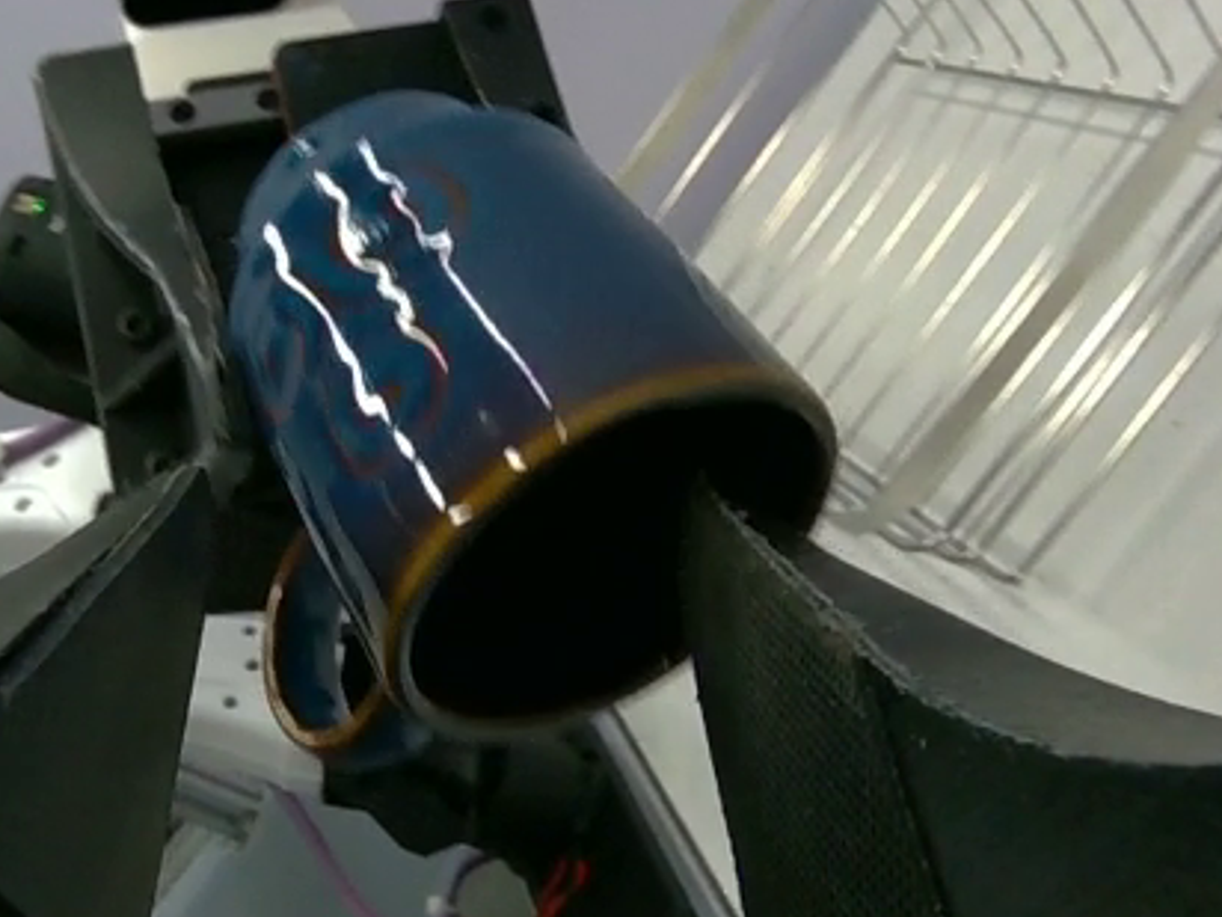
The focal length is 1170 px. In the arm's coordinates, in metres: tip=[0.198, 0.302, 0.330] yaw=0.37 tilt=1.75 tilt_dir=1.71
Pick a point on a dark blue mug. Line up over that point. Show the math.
Dark blue mug: pixel (493, 372)
Spot straight below the gripper: (527, 528)
Gap right in the image ≈ 0.025 m, after correcting for the viewing angle (in raw pixels, the point is left of the landing spot)
Gap up in the image ≈ -0.016 m, after correcting for the viewing angle (in raw pixels, the point is above the landing spot)
Image right, in the arm's axes = (cos(yaw), sin(yaw)) = (cos(0.37), sin(0.37)) = (0.932, 0.362)
Image up, in the arm's axes = (-sin(yaw), cos(yaw)) = (-0.362, 0.932)
Move = gap right · image right + gap up · image up = 0.025 · (0.932, 0.362) + (-0.016) · (-0.362, 0.932) = (0.029, -0.006) m
Goal = tip + move = (0.198, 0.302) + (0.029, -0.006) = (0.227, 0.296) m
Distance to move = √(0.029² + (-0.006)²) = 0.030 m
Lined up to begin with (within 0.02 m)? 0.030 ≥ 0.02, so no
